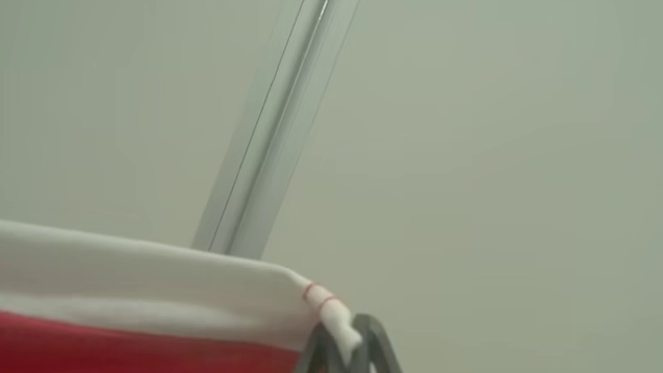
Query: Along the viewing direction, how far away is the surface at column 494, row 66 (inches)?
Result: 20.6 inches.
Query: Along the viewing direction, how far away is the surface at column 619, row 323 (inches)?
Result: 17.6 inches.
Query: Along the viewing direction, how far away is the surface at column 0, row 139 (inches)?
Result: 21.9 inches.
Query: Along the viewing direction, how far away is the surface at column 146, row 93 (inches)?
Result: 21.7 inches.
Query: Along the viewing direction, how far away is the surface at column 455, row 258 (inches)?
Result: 18.8 inches.
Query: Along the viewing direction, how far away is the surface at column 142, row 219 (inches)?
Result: 20.5 inches.
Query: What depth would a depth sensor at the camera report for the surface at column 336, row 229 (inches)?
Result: 19.6 inches.
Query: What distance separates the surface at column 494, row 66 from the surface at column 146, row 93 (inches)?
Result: 13.7 inches.
